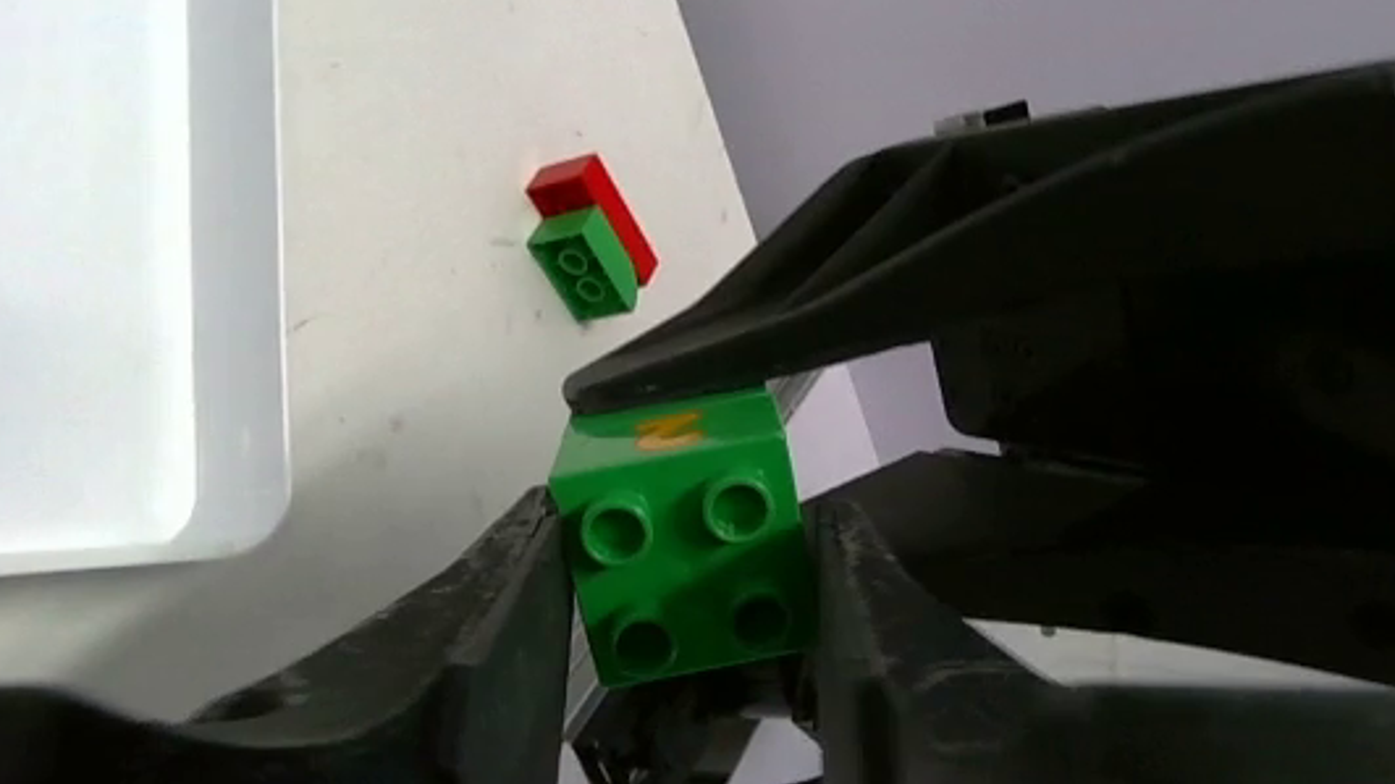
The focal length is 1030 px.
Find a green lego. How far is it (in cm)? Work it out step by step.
Location: (677, 496)
Edge pixels: (658, 407), (708, 667)
Span in the image = √((708 - 658)² + (667 - 407)²) = 265 px
True span ≈ 3.8 cm
Depth = focal length × true span / span in the image = 1030 × 3.8 / 265 = 14.8 cm
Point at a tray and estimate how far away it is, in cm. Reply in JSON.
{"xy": [100, 276], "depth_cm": 28.8}
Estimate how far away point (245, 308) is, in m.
0.30
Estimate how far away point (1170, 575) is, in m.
0.15
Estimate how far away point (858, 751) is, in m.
0.08
